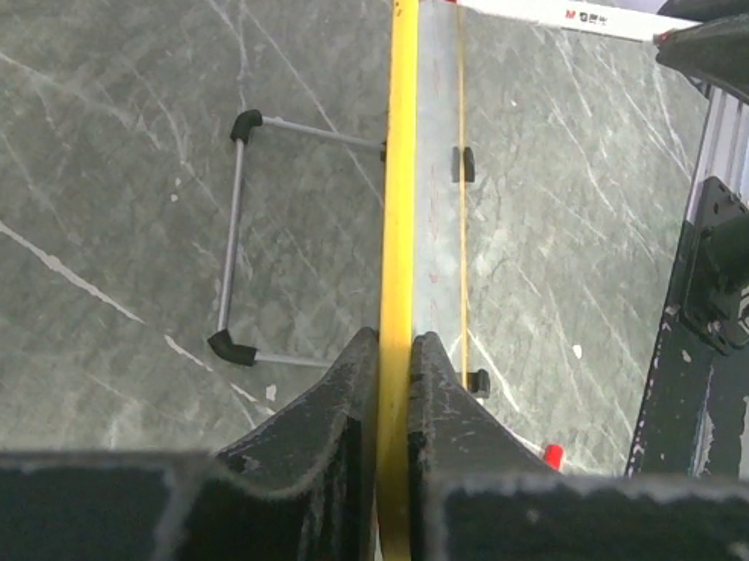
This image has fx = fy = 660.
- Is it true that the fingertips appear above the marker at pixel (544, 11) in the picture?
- No.
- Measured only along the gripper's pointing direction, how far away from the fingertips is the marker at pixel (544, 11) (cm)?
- About 13.1 centimeters along the axis.
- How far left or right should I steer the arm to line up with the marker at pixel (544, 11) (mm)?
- Approximately 45 millimeters right.
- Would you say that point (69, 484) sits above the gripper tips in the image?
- No.
